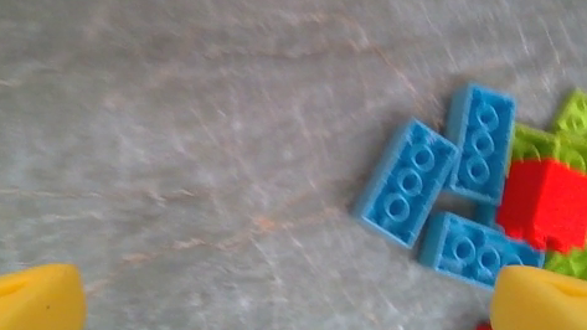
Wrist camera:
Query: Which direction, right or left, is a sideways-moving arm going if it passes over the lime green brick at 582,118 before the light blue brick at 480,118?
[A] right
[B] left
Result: [B] left
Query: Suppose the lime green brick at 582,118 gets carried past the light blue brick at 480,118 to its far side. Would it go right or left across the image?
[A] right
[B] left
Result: [B] left
